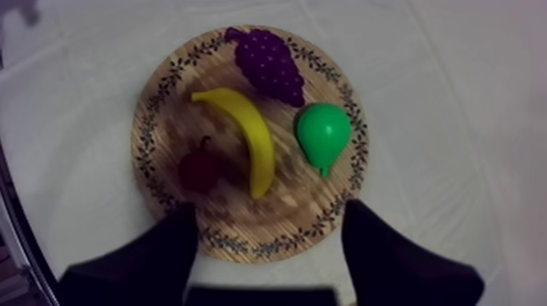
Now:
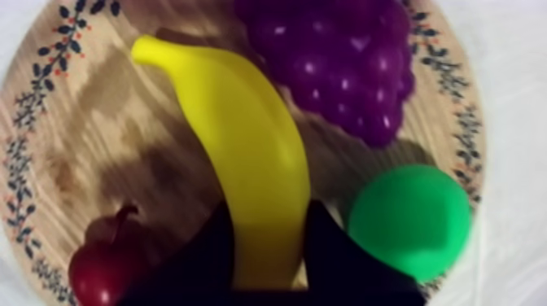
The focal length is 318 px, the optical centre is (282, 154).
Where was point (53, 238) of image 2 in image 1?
[163, 163]
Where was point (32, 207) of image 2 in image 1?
[153, 148]
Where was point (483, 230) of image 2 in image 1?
[382, 149]
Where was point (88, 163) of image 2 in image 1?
[184, 126]
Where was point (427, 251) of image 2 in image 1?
[328, 127]
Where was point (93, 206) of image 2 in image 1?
[186, 146]
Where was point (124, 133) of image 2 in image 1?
[202, 112]
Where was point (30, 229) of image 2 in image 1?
[150, 160]
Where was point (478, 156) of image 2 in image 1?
[356, 105]
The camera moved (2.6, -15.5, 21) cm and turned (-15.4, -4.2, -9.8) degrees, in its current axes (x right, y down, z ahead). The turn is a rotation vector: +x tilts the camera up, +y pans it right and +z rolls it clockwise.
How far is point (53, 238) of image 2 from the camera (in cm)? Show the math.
In image 1: (163, 163)
Lens distortion: too large to triangulate
Depth by eye ≈ 14.4 cm
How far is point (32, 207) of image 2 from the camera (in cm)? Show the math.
In image 1: (153, 148)
Lens distortion: too large to triangulate
Depth by eye ≈ 13.7 cm
